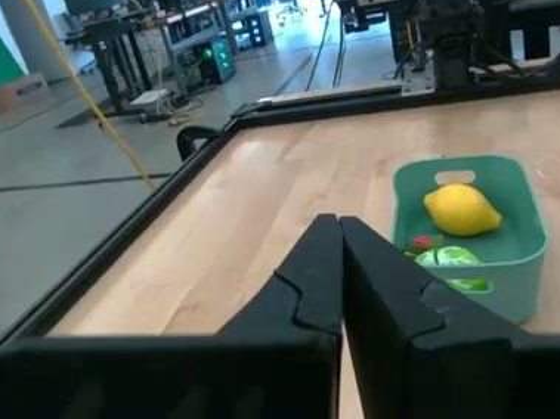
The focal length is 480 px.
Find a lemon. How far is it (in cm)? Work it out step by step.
Location: (461, 211)
Edges: (436, 225), (486, 198)
Size in the image = √((486 - 436)² + (225 - 198)²) = 57 px
Physical size ≈ 4.5 cm
Depth = focal length × physical size / size in the image = 480 × 4.5 / 57 = 37.9 cm
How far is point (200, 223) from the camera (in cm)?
53.5
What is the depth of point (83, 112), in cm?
488.9
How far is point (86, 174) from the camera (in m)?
3.180
